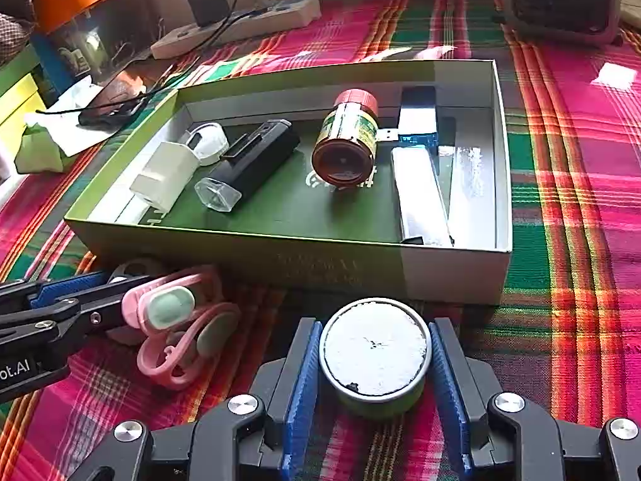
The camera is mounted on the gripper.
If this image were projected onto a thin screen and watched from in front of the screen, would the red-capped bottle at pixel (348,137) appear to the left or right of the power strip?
right

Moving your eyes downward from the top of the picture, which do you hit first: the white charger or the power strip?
the power strip

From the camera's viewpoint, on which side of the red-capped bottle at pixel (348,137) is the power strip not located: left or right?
right

